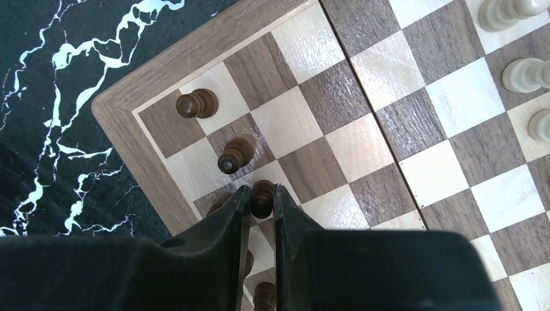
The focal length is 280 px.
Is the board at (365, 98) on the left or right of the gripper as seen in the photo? right
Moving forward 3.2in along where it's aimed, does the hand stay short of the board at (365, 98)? no
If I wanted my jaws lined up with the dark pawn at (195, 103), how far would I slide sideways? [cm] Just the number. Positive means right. -3.0
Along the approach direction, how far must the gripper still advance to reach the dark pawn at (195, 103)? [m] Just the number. 0.023
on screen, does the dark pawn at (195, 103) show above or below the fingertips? above
